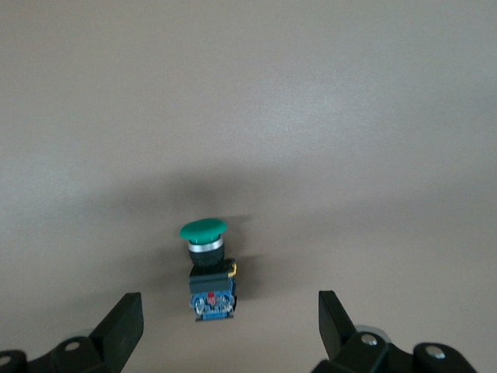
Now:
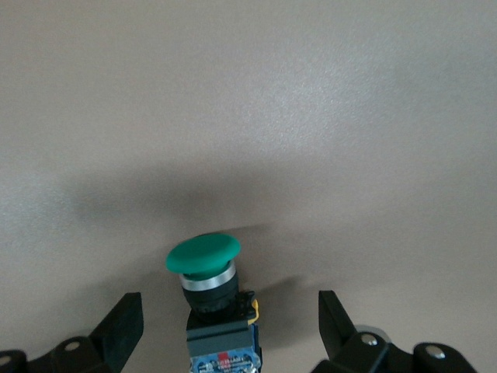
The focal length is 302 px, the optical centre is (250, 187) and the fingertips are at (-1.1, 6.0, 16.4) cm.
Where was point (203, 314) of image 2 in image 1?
[200, 267]
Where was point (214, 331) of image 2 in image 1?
[207, 278]
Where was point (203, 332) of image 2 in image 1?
[199, 278]
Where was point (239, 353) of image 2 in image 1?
[221, 293]
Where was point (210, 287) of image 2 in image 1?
[205, 250]
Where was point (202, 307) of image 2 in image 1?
[200, 262]
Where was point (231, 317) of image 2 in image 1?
[217, 271]
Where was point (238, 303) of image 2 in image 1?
[223, 264]
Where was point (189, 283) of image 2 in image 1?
[192, 246]
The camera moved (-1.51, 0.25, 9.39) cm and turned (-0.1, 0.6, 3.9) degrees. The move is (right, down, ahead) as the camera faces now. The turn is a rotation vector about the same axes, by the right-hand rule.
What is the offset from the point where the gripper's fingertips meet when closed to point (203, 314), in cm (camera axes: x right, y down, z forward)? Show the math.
Match in image 1: (200, 267)
Lens distortion: small
Corrected for the turn = (200, 267) rotated by (0.1, -0.6, -3.9) degrees = (202, 270)
Parallax in y = 270 - 314 = -44 px
Pixels from centre = 270 - 187 = 83 px
Depth = (focal length · move down - pixels from centre · move ahead) / parallax = (302 · 0.25 - 83 · 9.39) / (-44) = (75.5 - 779.37) / (-44) = -703.87 / (-44) = 16.0 cm
Right of the camera = (x - centre x) · depth / focal length = (203 - 250) · 16.0 / 302 = -2.5 cm
Down from the camera = (y - centre y) · depth / focal length = (314 - 187) · 16.0 / 302 = 6.7 cm
Offset = (right, down, depth) - fingertips = (-2.5, 6.7, 16.0) - (-1.1, 6.0, 16.4) = (-1.4, 0.7, -0.4) cm
Between the fingers? yes
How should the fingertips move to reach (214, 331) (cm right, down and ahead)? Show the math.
Match in image 1: (207, 278)
Lens distortion: small
Corrected for the turn = (207, 278) rotated by (0.1, -0.6, -3.9) degrees = (210, 280)
Parallax in y = 280 - 331 = -51 px
Pixels from centre = 280 - 187 = 93 px
Depth = (focal length · move down - pixels from centre · move ahead) / parallax = (302 · 0.25 - 93 · 9.39) / (-51) = (75.5 - 873.27) / (-51) = -797.77 / (-51) = 15.6 cm
Right of the camera = (x - centre x) · depth / focal length = (214 - 250) · 15.6 / 302 = -1.9 cm
Down from the camera = (y - centre y) · depth / focal length = (331 - 187) · 15.6 / 302 = 7.4 cm
Offset = (right, down, depth) - fingertips = (-1.9, 7.4, 15.6) - (-1.1, 6.0, 16.4) = (-0.8, 1.4, -0.8) cm
Between the fingers? maybe
